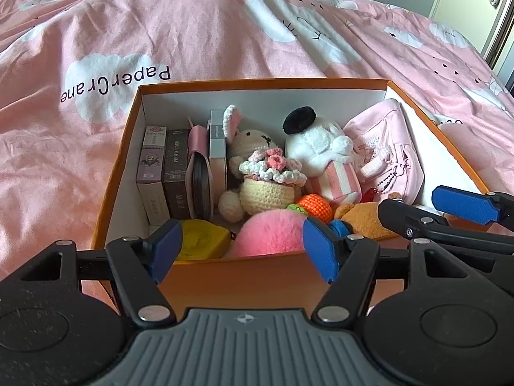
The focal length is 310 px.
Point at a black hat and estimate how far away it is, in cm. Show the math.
Pixel: (300, 117)
Edge pixels: (283, 128), (315, 112)
Size in the image = sqrt((315 - 283)**2 + (128 - 112)**2) = 36 px
True size ~ 4.0 cm
Distance from the camera = focal length * true size / size in the image = 310 * 4.0 / 36 = 34.4 cm
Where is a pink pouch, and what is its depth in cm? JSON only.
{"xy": [389, 167], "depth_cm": 30.2}
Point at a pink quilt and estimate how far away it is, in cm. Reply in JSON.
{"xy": [21, 120], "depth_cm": 33.9}
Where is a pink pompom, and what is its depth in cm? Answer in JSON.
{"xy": [275, 230], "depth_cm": 22.1}
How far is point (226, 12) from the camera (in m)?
0.476
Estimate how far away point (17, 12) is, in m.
0.597
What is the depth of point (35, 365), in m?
0.036
